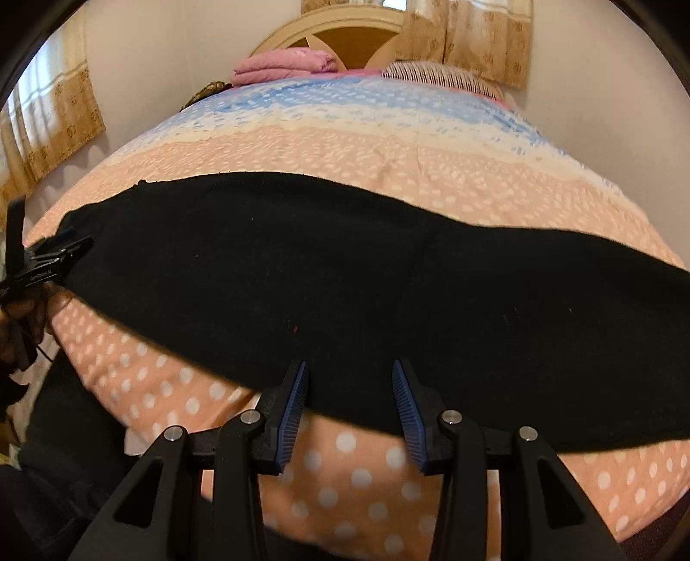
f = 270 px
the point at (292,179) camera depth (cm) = 19.8
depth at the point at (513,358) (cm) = 11.2
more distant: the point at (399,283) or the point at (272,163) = point at (272,163)
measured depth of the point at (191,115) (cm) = 70.2
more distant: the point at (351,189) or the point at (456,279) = point at (351,189)
